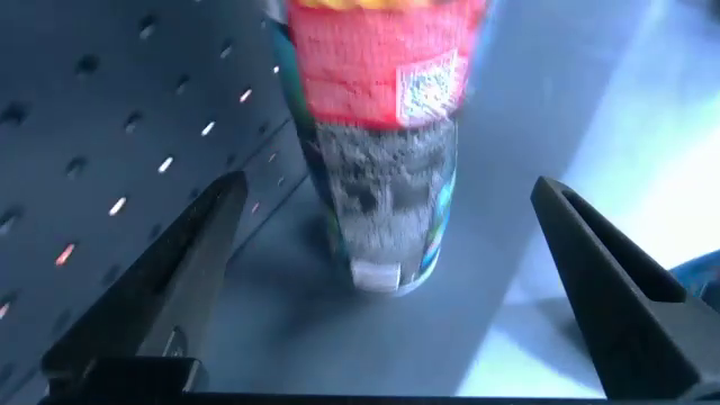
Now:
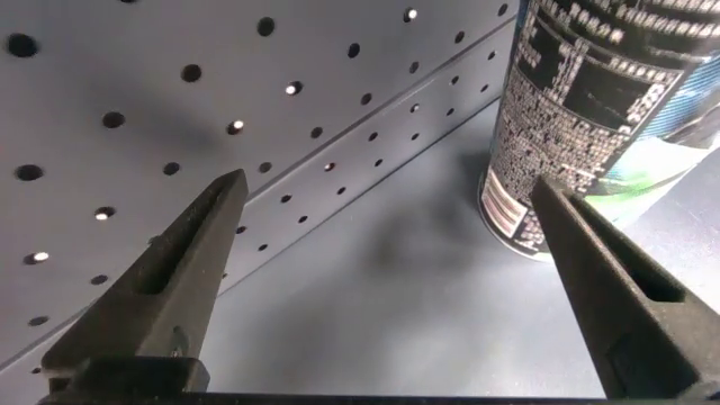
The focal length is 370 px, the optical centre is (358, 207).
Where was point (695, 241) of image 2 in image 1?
[479, 240]
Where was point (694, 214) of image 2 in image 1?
[474, 220]
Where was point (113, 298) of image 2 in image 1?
on the gripper
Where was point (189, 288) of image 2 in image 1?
on the gripper
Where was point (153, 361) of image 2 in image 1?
on the gripper
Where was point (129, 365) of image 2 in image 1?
on the gripper
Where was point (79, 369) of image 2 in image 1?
on the gripper
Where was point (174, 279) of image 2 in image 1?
on the gripper
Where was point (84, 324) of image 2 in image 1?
on the gripper
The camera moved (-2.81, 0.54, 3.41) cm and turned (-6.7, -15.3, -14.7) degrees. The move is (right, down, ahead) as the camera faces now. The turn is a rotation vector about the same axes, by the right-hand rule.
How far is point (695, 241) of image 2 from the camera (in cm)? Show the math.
Match in image 1: (479, 240)
Lens distortion: small
Corrected for the turn = (479, 240) rotated by (6.7, 15.3, 14.7) degrees = (590, 245)
Parallax in x = 590 - 695 = -105 px
Pixels from centre = 590 - 358 = 232 px
Depth = (focal length · move right - pixels from centre · move ahead) / parallax = (370 · (-2.81) - 232 · 3.41) / (-105) = (-1039.7 - 791.12) / (-105) = -1830.82 / (-105) = 17.4 cm
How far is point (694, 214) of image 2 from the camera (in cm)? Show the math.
Match in image 1: (474, 220)
Lens distortion: small
Corrected for the turn = (474, 220) rotated by (6.7, 15.3, 14.7) degrees = (591, 222)
Parallax in x = 591 - 694 = -103 px
Pixels from centre = 591 - 358 = 233 px
Depth = (focal length · move right - pixels from centre · move ahead) / parallax = (370 · (-2.81) - 233 · 3.41) / (-103) = (-1039.7 - 794.53) / (-103) = -1834.23 / (-103) = 17.8 cm
